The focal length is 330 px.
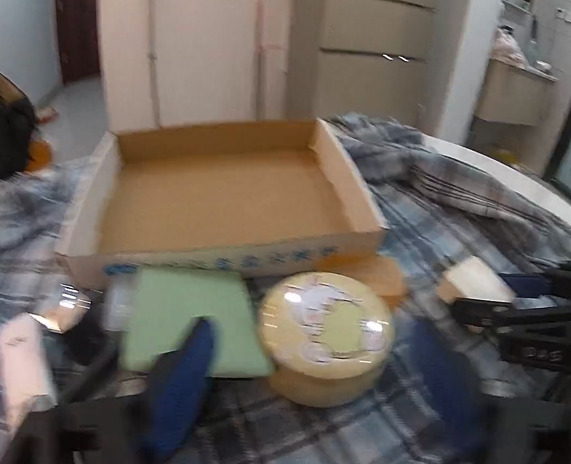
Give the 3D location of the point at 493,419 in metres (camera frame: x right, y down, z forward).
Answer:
(0.049, 0.046, 0.060)

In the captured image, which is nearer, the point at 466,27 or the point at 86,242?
the point at 86,242

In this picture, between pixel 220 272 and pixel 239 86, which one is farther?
pixel 239 86

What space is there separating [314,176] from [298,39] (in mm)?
1288

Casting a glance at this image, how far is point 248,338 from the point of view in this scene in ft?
0.55

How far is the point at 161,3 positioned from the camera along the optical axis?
119.6cm

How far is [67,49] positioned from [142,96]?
9.536 feet

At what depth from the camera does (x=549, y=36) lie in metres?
1.54

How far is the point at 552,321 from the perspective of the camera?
13.6 centimetres

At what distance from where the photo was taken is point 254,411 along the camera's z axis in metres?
0.17

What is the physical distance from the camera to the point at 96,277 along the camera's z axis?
213 mm

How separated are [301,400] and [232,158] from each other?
274 millimetres

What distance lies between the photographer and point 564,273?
0.17 metres

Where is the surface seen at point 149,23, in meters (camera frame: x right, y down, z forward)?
(-0.658, -0.968, 1.239)

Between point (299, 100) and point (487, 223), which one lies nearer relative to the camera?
point (487, 223)

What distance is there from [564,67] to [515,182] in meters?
2.24

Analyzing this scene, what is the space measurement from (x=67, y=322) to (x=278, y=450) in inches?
5.42

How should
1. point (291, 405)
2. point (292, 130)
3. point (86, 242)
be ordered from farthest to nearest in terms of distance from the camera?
point (292, 130) > point (86, 242) > point (291, 405)

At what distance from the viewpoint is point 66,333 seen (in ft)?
0.51

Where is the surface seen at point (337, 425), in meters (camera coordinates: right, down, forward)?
(0.027, 0.109, 0.163)

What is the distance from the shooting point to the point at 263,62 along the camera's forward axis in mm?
1345

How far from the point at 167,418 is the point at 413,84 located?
61.93 inches

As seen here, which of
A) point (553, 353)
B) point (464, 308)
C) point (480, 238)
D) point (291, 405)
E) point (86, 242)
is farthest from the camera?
point (480, 238)
